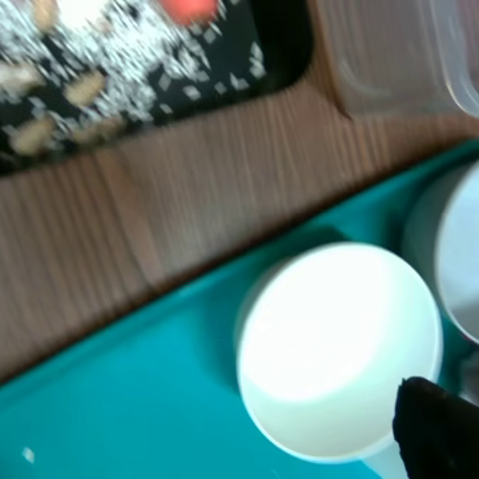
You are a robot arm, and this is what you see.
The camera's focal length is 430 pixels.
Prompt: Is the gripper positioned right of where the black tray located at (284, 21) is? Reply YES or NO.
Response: NO

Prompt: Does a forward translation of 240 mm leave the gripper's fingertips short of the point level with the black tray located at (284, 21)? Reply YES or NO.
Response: NO

